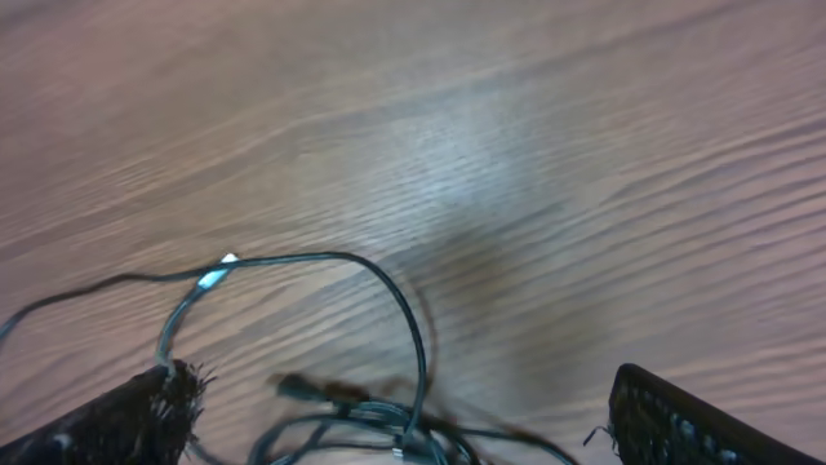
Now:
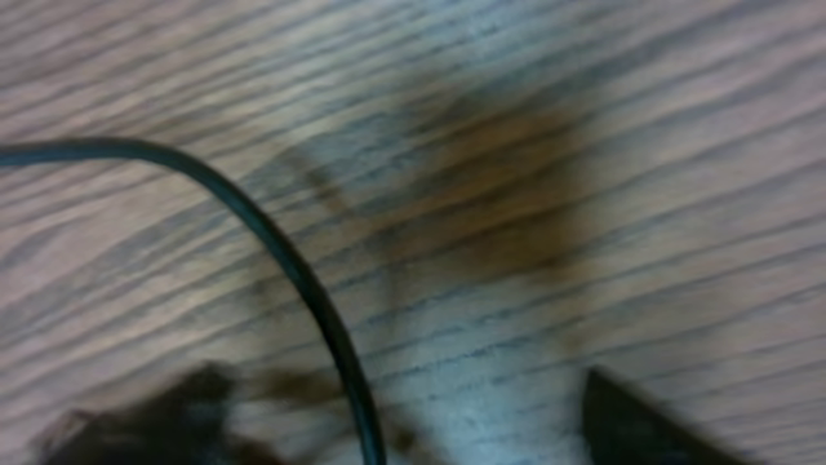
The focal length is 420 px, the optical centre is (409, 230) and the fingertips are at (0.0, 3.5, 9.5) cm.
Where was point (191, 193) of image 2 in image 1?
[348, 272]
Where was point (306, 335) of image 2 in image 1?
[391, 331]
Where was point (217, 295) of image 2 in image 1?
[353, 314]
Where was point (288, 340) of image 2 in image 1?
[382, 334]
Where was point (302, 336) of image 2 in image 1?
[388, 332]
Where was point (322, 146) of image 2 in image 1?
[402, 254]
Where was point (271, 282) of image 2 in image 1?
[376, 308]
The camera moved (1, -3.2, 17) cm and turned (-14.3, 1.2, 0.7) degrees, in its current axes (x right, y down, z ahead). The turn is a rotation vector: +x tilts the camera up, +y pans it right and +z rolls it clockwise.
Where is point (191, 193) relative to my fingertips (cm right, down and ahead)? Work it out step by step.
Same point in image 1: (348, 272)
Lens distortion: small
With the camera's turn undone = (348, 272) rotated by (14.3, -1.2, -0.7) degrees = (338, 167)
Parallax in x = 338 - 191 = 147 px
Pixels from centre = 338 - 409 = -71 px
Depth = (focal length × move right - pixels from centre × move ahead) / parallax = (420 × 1 - (-71) × 17) / 147 = (420 - (-1207)) / 147 = 1627 / 147 = 11.1 cm
Right of the camera = (x - centre x) × depth / focal length = (191 - 409) × 11.1 / 420 = -5.8 cm
Down from the camera = (y - centre y) × depth / focal length = (193 - 230) × 11.1 / 420 = -1.0 cm
From the fingertips = (right, down, depth) - fingertips = (-5.8, -1.0, 11.1) - (0.0, 3.5, 9.5) = (-5.8, -4.5, 1.6) cm
Would the fingertips close on that exact spot? no
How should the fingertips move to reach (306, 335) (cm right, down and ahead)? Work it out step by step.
Same point in image 1: (391, 331)
Lens distortion: small
With the camera's turn undone = (391, 331) rotated by (14.3, -1.2, -0.7) degrees = (383, 225)
Parallax in y = 225 - 335 = -110 px
Pixels from centre = 225 - 230 = -5 px
Depth = (focal length × move down - pixels from centre × move ahead) / parallax = (420 × (-3.2) - (-5) × 17) / (-110) = (-1344 - (-85)) / (-110) = -1259 / (-110) = 11.4 cm
Right of the camera = (x - centre x) × depth / focal length = (306 - 409) × 11.4 / 420 = -2.8 cm
Down from the camera = (y - centre y) × depth / focal length = (335 - 230) × 11.4 / 420 = 2.9 cm
From the fingertips = (right, down, depth) - fingertips = (-2.8, 2.9, 11.4) - (0.0, 3.5, 9.5) = (-2.8, -0.6, 1.9) cm
Would the fingertips close on that exact spot? no
